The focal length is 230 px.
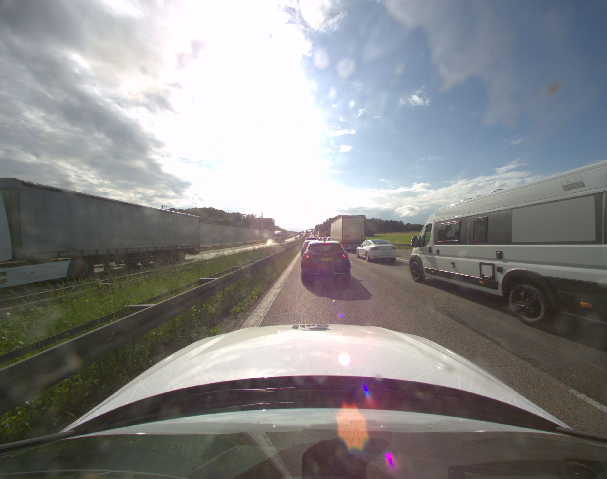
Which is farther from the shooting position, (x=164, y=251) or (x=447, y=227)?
(x=164, y=251)

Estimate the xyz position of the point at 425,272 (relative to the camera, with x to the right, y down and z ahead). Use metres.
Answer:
(3.77, 1.09, 7.25)

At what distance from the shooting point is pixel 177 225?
18.4m

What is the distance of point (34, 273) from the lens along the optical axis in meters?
8.71

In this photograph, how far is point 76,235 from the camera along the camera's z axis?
1036cm

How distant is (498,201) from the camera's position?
4497 mm

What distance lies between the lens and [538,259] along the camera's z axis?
3.66 metres

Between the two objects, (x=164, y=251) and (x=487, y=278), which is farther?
(x=164, y=251)

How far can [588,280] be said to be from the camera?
3000 mm

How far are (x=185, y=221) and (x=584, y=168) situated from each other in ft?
71.4

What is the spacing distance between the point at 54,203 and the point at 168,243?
7.68 m

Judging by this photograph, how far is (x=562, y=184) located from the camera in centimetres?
339

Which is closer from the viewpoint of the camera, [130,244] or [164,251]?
[130,244]

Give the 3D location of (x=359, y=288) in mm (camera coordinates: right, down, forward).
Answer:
(1613, 1553, 7034)

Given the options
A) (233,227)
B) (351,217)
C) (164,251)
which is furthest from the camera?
(233,227)

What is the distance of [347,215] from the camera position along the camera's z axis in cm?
2500

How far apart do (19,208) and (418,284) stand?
1447 cm

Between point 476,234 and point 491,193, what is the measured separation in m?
0.89

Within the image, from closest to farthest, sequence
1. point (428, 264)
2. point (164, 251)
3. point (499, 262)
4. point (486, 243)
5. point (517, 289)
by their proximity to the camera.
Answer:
1. point (517, 289)
2. point (499, 262)
3. point (486, 243)
4. point (428, 264)
5. point (164, 251)

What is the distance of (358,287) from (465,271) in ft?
9.25

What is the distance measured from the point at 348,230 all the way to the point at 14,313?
23.7 metres

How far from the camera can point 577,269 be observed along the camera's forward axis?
123 inches

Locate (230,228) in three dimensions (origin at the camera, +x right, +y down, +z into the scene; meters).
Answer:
(-24.22, -2.84, 70.91)
